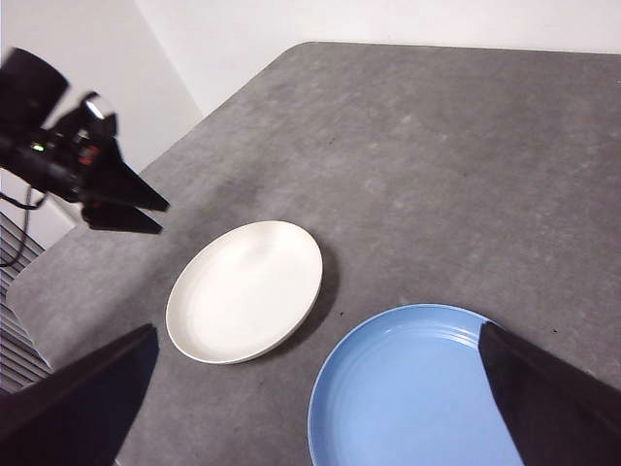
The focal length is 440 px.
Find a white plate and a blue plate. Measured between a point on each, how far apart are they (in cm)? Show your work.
White plate: at (248, 288), depth ≈ 53.5 cm
Blue plate: at (402, 397), depth ≈ 38.7 cm
Gap across the image ≈ 17.6 cm
Depth gap = 53.5 - 38.7 = 14.8 cm
Distance = √(gap across the image² + depth gap²) = √(17.6² + 14.8²) = 23.0 cm
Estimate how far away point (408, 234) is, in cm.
51.2
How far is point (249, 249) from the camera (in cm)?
57.6
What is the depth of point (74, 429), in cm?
8.8
